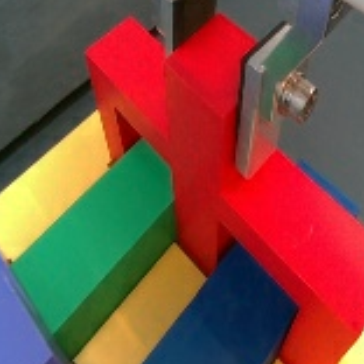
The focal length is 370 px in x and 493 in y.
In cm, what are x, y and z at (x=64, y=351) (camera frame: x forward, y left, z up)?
(17.1, 5.5, -6.0)

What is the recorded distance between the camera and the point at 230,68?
0.131 meters

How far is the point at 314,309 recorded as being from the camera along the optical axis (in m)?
0.133

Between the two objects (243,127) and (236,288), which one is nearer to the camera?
(243,127)

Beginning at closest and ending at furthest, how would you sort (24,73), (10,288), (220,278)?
1. (10,288)
2. (220,278)
3. (24,73)

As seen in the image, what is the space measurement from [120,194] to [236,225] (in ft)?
0.231

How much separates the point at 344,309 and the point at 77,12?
0.304 m

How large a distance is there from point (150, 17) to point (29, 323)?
1.017 ft

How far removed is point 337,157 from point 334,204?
17.3 centimetres

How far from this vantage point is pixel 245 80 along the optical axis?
0.113 metres

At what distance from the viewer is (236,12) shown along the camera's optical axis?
15.77 inches

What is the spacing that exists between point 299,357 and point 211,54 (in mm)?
106

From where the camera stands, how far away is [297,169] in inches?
5.96

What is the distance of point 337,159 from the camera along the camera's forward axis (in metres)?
0.300

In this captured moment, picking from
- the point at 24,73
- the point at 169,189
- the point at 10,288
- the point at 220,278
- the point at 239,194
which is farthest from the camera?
the point at 24,73

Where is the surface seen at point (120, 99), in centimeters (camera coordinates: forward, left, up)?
(18.3, 3.0, 3.1)

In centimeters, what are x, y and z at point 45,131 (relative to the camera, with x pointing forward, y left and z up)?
(33.0, 12.1, 3.3)

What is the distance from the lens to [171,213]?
19.2 centimetres

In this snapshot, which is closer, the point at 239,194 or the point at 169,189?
the point at 239,194

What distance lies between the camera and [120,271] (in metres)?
0.180

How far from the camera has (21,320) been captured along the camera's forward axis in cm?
11.1

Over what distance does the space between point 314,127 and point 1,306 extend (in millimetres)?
275

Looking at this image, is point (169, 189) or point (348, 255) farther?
point (169, 189)
